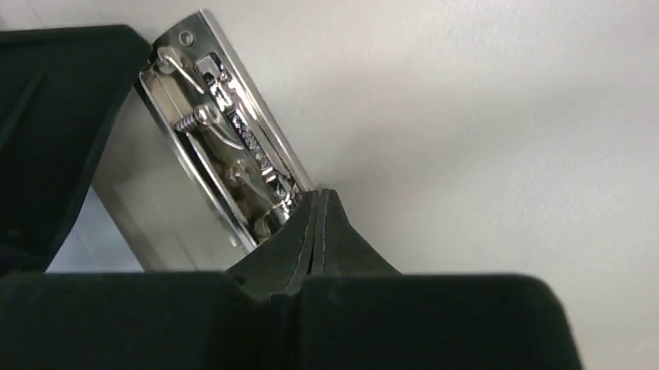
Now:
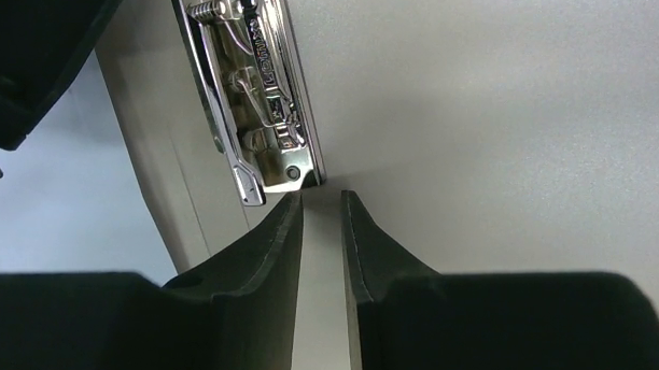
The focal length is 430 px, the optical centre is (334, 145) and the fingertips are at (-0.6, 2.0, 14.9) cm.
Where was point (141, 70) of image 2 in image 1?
[138, 192]
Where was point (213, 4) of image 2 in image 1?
[195, 114]
